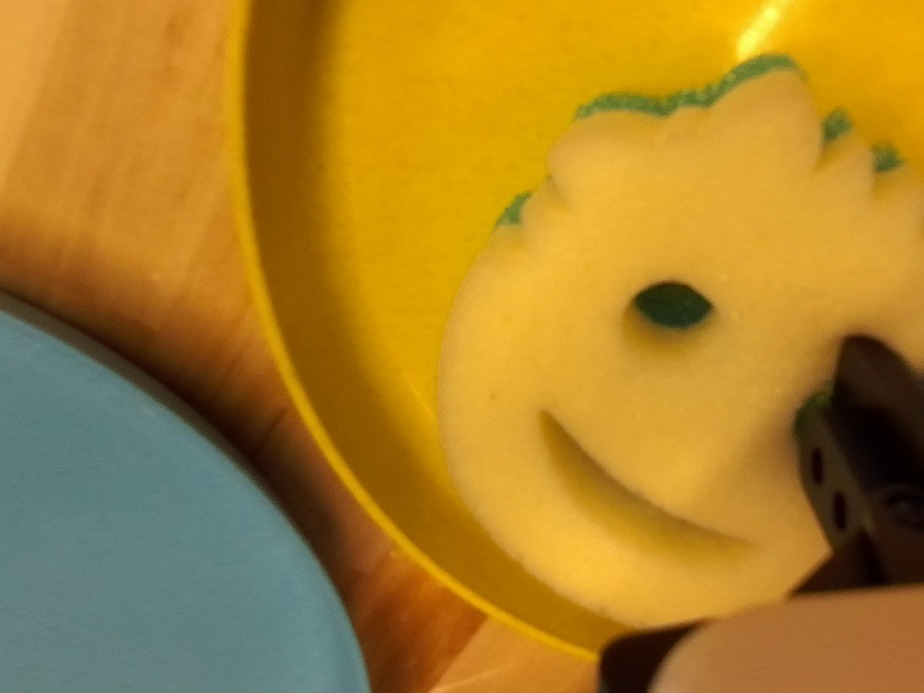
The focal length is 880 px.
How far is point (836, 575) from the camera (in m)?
0.107
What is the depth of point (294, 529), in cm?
18.7
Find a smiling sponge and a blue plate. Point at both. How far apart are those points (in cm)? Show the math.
Smiling sponge: pixel (722, 239), depth: about 13.8 cm
Blue plate: pixel (61, 676), depth: about 22.7 cm
Gap across the image: about 18.0 cm
Depth gap = 22.7 - 13.8 = 8.9 cm
Straight-line distance = sqrt(gap across the image^2 + depth gap^2) = sqrt(18.0^2 + 8.9^2) = 20.1 cm
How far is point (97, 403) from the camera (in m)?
0.190
